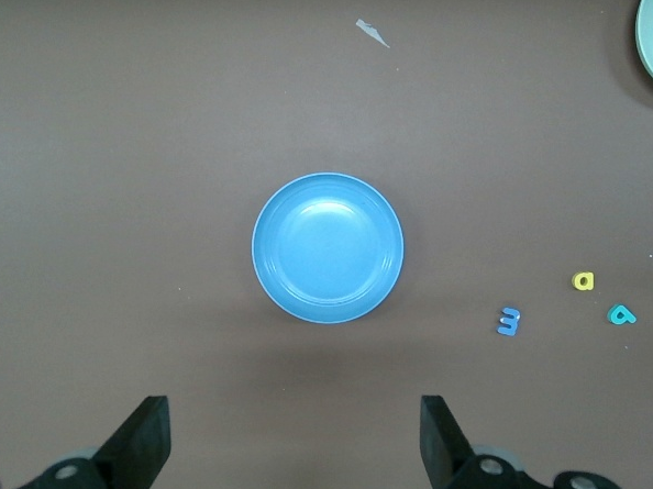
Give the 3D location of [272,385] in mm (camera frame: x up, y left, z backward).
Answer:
(-197, 76, -596)

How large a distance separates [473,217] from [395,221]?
112 mm

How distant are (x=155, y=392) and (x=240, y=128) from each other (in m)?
0.389

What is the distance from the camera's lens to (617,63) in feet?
1.809

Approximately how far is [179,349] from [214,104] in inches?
13.39

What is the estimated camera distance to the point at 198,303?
1.929ft

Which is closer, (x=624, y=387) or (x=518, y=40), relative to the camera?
(x=518, y=40)

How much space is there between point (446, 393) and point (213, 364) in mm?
328

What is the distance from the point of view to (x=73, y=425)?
0.606 metres

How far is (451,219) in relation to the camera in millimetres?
572

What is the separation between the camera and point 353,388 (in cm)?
59.4

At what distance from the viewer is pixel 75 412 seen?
60.4 centimetres

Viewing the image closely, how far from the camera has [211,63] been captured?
0.561 meters

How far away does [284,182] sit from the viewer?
0.572 meters

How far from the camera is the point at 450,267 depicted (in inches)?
22.75

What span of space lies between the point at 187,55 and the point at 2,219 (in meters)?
0.343

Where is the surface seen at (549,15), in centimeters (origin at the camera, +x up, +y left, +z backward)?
(29.6, -28.8, -54.8)

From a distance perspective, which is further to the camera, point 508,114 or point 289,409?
point 289,409

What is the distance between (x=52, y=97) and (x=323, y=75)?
36.8 centimetres

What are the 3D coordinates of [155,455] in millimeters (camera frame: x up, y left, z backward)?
(-69, 56, -138)
